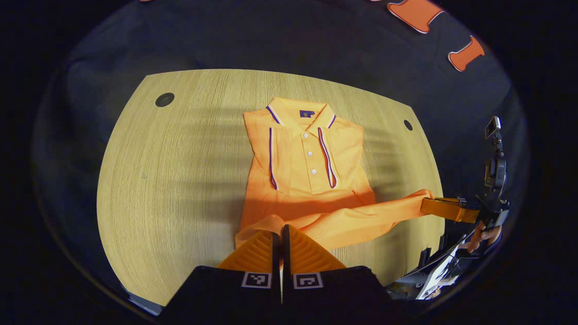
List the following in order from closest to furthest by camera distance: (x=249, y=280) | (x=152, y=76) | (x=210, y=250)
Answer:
1. (x=249, y=280)
2. (x=210, y=250)
3. (x=152, y=76)

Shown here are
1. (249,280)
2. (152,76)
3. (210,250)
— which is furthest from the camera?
(152,76)

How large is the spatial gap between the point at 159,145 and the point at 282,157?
28.3cm

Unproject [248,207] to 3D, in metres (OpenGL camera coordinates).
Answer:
(-0.074, -0.095, -0.291)

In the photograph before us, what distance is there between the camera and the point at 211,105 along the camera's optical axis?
1.189 feet

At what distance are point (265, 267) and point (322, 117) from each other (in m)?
0.407

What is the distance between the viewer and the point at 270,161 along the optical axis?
13.35 inches

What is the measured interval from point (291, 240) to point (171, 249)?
271mm

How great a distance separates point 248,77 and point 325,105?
24.7cm

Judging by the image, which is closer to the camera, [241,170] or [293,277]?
[293,277]

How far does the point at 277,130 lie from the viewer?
0.368 meters

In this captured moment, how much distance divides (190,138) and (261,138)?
0.526ft

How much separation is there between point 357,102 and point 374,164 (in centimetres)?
25.9

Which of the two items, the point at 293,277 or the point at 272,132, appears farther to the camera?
the point at 272,132

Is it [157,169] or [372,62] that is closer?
[157,169]

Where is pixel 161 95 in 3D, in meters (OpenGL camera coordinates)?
(-0.361, 0.215, -0.333)

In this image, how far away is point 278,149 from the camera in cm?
35.3

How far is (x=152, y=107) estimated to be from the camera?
0.313m

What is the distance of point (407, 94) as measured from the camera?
0.509 meters

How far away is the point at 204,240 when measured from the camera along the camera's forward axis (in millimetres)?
244

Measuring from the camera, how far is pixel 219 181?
0.298 metres

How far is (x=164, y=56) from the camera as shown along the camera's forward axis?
297mm

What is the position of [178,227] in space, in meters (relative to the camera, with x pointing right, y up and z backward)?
(-0.206, -0.143, -0.239)
